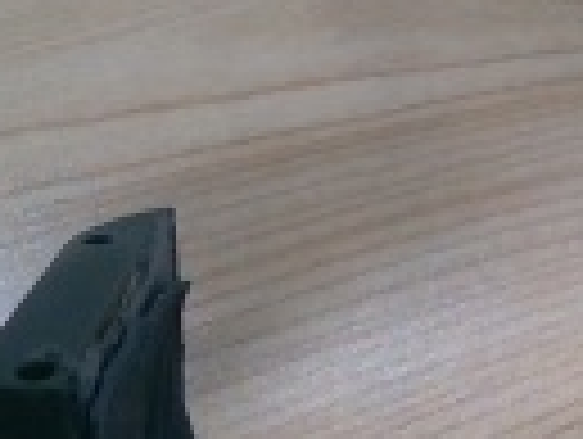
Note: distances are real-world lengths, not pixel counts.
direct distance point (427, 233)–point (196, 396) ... 0.043 m
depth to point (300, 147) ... 0.147 m
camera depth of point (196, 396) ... 0.129 m
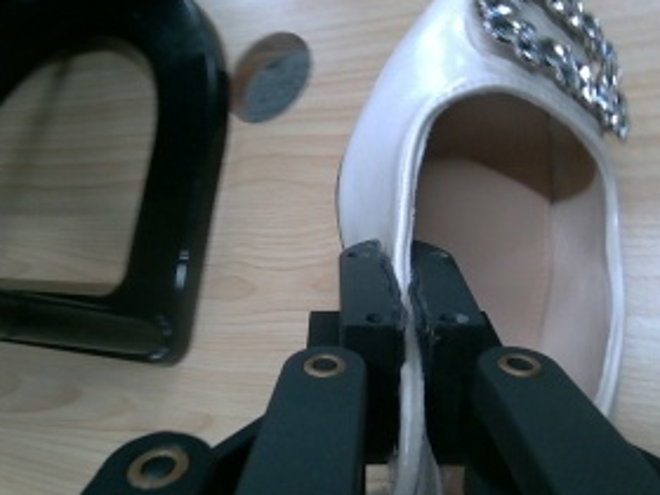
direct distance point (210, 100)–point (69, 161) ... 0.115 m
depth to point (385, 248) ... 0.117 m
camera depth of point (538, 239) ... 0.172 m
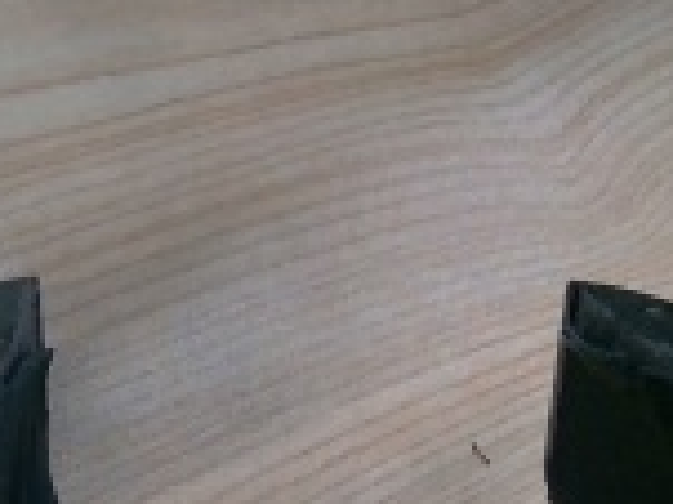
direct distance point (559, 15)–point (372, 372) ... 0.076 m
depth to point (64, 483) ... 0.111 m
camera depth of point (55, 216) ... 0.123 m
